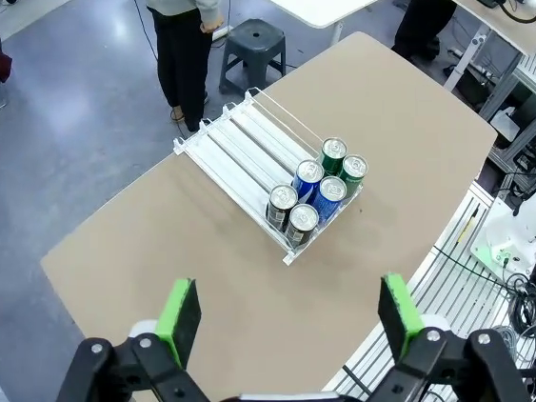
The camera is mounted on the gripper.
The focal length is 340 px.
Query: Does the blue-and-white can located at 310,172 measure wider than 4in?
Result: No.
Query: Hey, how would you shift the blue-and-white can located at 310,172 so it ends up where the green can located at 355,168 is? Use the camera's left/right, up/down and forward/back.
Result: Right by 3.5in, up by 0.4in, forward by 0.7in.
